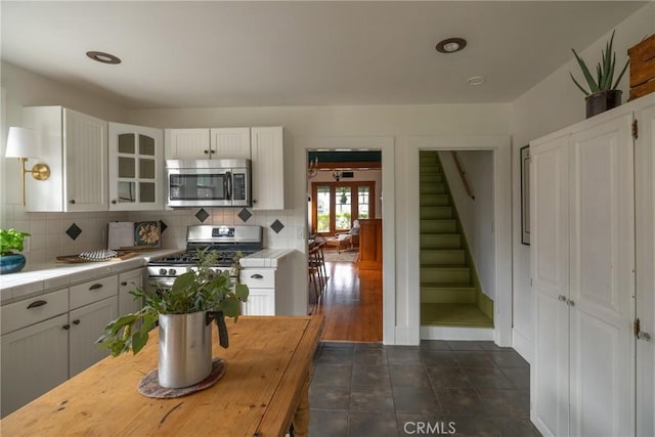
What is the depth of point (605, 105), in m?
1.54
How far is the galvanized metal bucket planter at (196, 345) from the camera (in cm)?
83.8
